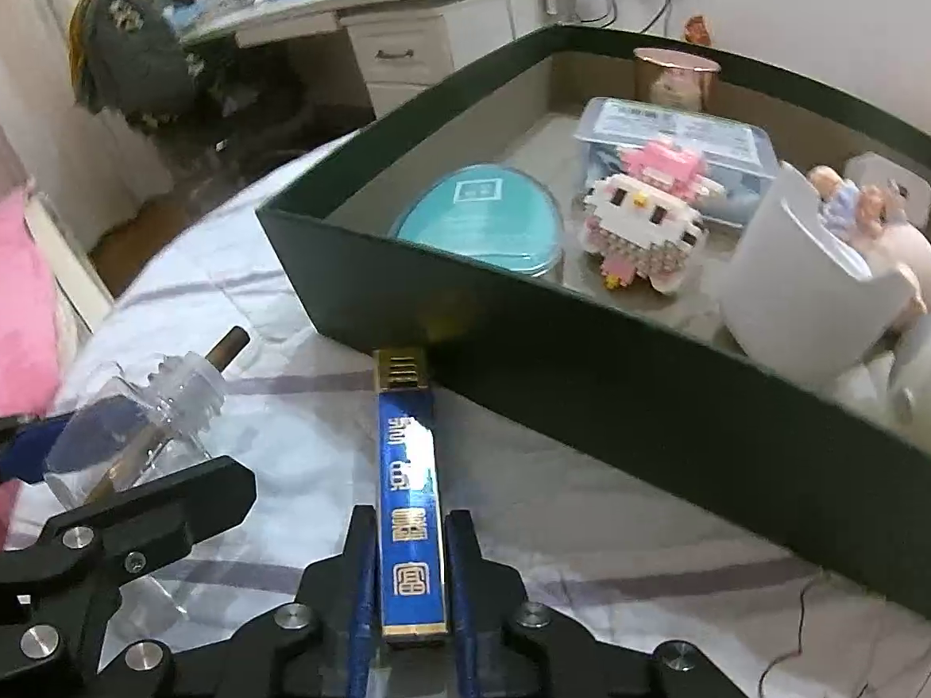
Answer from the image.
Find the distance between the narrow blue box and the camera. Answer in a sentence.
The z-distance from the camera to the narrow blue box is 109 mm.
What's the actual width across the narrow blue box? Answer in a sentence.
The narrow blue box has a width of 14 mm.
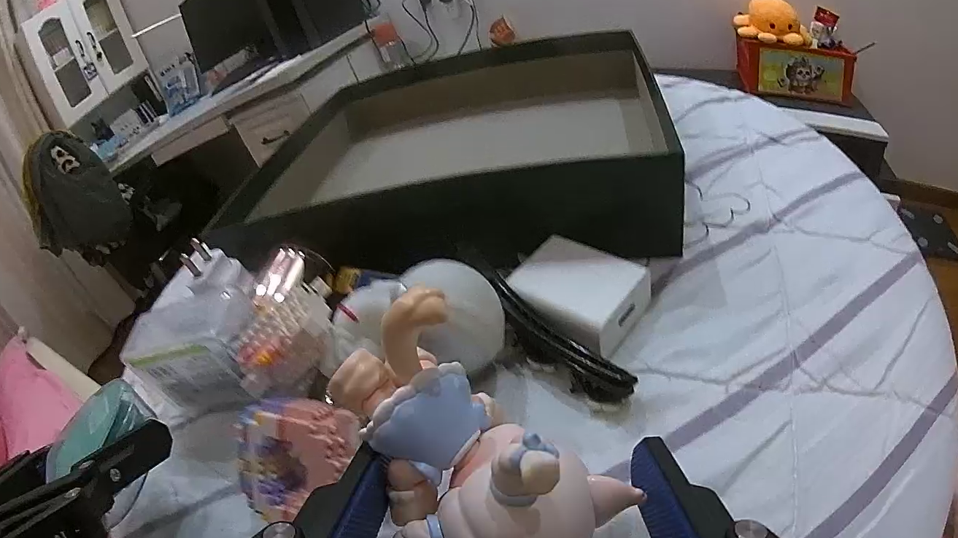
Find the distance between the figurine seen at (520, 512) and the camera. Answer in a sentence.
The z-distance from the camera to the figurine seen at (520, 512) is 89 mm.
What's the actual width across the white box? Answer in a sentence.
The white box has a width of 53 mm.
